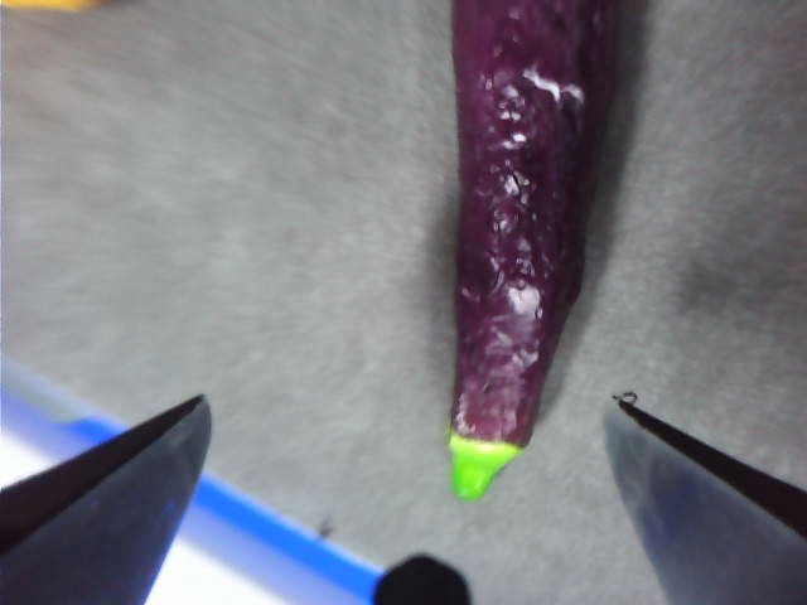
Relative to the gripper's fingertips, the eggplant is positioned three centimetres right, eight centimetres up and three centimetres forward.
